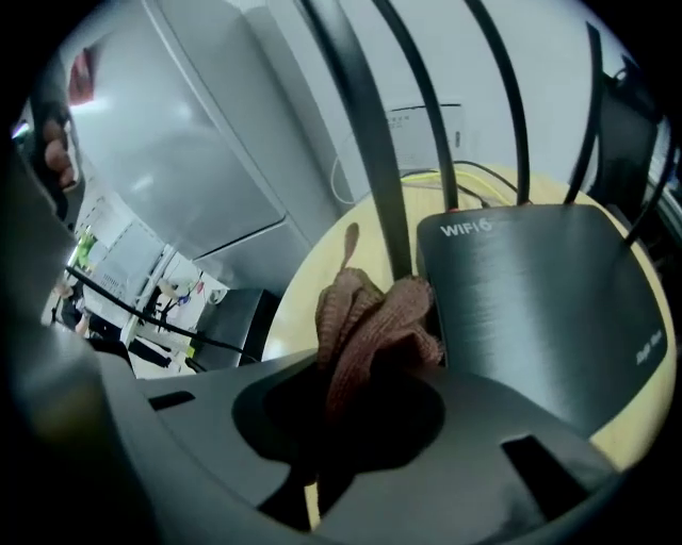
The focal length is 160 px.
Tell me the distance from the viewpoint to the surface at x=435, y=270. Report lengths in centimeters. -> 9.8 centimeters
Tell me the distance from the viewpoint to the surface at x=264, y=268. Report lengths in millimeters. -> 510 millimeters
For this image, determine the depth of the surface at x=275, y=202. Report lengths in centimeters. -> 34.0 centimeters
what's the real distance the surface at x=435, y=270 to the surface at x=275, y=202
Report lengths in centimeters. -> 36.1 centimeters
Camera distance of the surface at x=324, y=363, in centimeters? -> 7.9 centimeters
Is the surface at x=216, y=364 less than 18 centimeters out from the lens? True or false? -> false
